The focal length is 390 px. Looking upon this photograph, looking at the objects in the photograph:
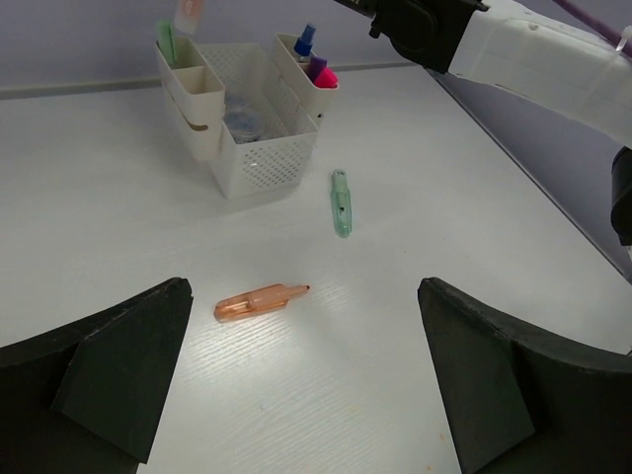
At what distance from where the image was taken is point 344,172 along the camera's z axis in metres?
0.60

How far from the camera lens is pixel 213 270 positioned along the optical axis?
0.46 meters

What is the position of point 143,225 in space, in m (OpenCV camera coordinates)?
(-0.210, -0.020, 0.462)

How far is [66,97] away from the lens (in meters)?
0.54

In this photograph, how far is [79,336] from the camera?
0.09 m

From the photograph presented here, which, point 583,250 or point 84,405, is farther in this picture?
point 583,250

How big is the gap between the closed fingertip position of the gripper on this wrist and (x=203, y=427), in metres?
0.29

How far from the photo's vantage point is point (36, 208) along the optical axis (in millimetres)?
433

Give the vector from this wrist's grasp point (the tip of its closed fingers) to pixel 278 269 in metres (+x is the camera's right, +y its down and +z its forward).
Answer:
(-0.044, 0.017, 0.336)

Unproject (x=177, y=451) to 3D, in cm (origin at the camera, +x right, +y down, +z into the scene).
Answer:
(-12.8, 19.0, 34.7)

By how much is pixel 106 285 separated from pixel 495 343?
419mm

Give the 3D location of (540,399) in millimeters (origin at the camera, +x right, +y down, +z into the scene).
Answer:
(40, 28, 69)

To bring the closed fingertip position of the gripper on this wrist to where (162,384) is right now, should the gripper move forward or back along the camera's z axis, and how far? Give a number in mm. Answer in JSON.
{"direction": "back", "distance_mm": 24}

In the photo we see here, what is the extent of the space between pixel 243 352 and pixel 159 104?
0.40 metres

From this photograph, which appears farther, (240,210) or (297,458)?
(240,210)

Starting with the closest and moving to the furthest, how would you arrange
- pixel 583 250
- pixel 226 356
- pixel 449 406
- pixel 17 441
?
pixel 17 441 → pixel 449 406 → pixel 226 356 → pixel 583 250

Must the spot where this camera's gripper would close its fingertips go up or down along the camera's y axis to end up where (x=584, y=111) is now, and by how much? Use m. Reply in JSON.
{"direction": "up", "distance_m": 0.123}

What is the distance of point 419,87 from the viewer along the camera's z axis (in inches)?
33.12

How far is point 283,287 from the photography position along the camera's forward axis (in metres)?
0.46

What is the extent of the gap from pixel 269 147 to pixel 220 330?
0.22 metres

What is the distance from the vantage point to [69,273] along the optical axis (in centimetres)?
40.5

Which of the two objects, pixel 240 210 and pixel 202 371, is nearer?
pixel 202 371

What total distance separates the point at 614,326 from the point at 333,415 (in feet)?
1.65

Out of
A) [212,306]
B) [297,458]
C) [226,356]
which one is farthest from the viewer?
[212,306]

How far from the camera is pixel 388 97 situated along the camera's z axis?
78.2 cm

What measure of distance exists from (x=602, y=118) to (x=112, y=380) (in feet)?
1.23

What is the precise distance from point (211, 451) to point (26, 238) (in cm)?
29.9
